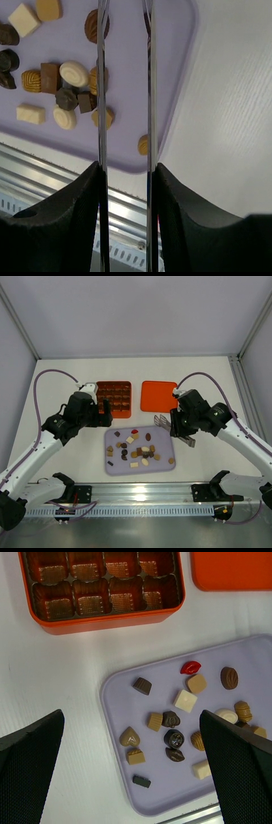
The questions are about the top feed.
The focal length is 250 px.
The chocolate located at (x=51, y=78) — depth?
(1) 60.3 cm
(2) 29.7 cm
(2)
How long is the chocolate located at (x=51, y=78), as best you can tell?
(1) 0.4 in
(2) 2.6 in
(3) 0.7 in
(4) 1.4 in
(4)
